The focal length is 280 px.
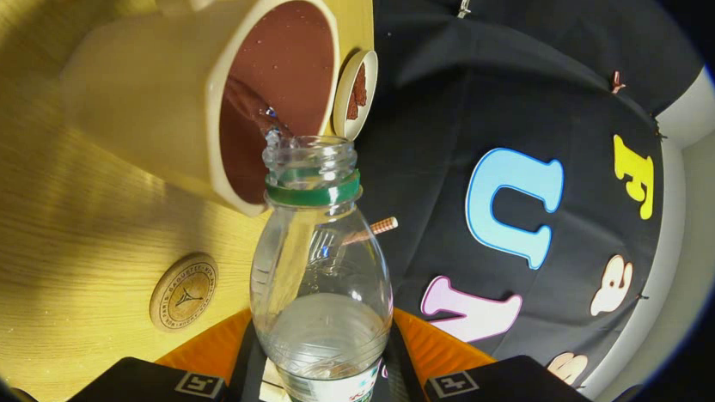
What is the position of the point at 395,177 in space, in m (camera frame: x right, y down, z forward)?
(0.094, -0.065, 0.680)

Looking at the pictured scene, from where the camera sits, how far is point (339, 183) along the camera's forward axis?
84mm

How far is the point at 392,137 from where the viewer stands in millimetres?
706

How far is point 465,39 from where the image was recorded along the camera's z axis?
2.379 feet

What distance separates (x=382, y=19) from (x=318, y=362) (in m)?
0.99

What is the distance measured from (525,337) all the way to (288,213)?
844 millimetres

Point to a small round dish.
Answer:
(356, 94)

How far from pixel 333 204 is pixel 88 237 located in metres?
0.16

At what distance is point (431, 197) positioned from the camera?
0.67m

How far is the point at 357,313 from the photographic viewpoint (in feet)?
0.30

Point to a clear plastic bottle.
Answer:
(320, 278)

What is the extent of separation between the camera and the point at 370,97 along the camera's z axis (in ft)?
2.16

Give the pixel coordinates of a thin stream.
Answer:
(260, 111)

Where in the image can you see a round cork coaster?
(183, 293)

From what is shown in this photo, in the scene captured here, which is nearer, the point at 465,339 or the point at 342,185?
the point at 342,185

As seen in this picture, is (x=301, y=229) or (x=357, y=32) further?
(x=357, y=32)

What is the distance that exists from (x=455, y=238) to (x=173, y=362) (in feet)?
2.14

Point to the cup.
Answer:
(174, 89)

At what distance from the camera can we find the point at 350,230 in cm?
9.2

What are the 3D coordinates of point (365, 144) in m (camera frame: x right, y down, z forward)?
(0.023, -0.164, 0.704)

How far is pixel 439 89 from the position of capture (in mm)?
731

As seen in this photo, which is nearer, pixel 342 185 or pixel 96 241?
pixel 342 185

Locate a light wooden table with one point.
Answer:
[27, 218]
